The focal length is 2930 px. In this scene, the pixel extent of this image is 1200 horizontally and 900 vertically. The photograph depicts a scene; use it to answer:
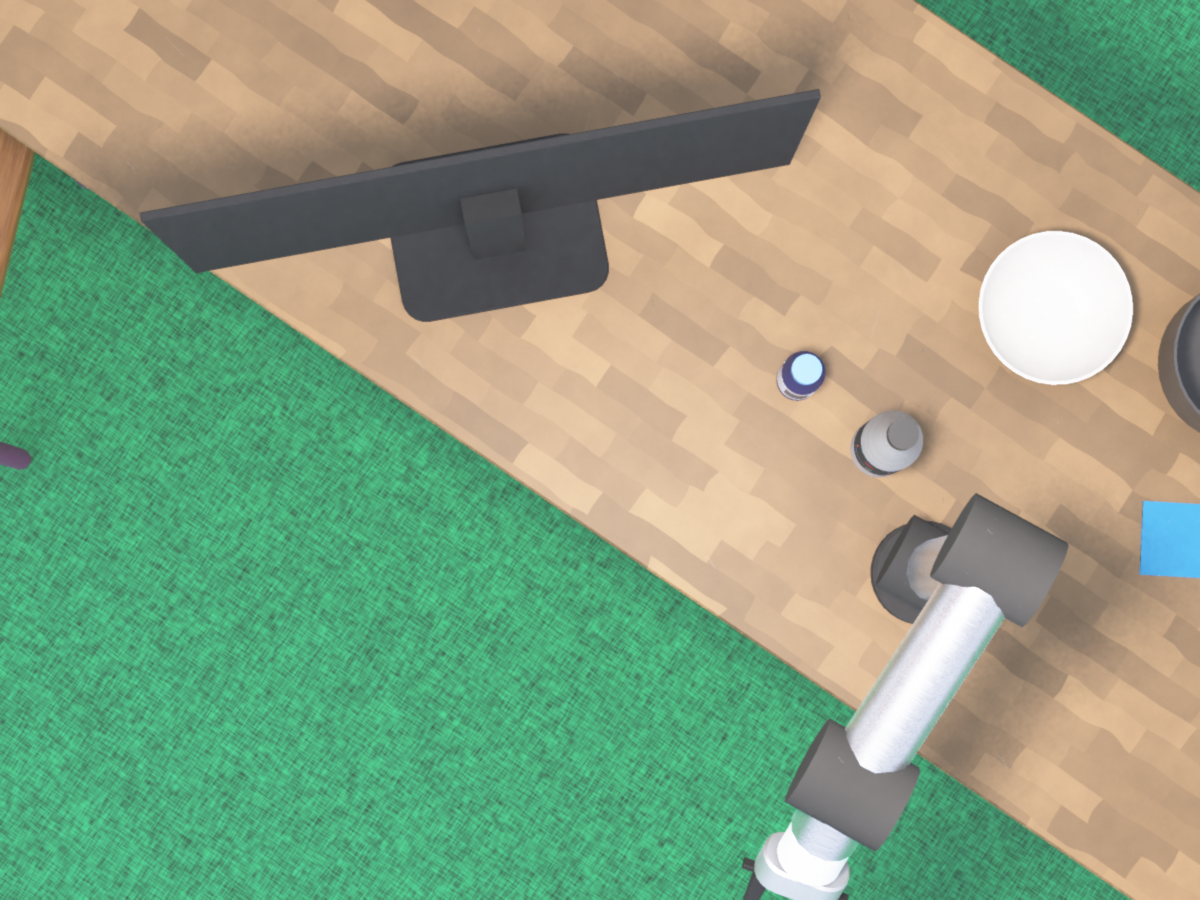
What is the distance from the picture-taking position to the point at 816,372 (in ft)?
9.631

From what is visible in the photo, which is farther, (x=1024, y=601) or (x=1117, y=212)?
(x=1117, y=212)

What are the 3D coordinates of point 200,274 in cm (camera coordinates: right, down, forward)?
(-52.5, -23.1, 384.8)

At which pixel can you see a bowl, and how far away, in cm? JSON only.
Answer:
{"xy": [1055, 307], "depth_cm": 306.7}

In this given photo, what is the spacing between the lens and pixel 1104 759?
119.80 inches

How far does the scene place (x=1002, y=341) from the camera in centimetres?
304.9

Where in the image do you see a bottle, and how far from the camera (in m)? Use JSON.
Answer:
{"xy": [886, 444], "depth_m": 2.865}

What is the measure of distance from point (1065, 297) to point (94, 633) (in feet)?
4.685

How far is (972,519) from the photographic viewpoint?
8.082 ft

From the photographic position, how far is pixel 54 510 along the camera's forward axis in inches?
150.70

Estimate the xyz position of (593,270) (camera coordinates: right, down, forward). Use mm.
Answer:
(-7, -188, 3059)

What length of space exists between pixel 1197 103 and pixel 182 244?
64.74 inches

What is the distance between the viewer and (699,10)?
3087mm

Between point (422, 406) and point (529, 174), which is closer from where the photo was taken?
point (529, 174)

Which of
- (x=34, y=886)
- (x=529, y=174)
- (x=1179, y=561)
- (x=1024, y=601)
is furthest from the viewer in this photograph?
(x=34, y=886)

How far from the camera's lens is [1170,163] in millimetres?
3869

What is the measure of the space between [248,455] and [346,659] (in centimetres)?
29.6

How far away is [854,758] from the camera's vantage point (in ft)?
8.220

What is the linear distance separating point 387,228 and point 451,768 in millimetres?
1107
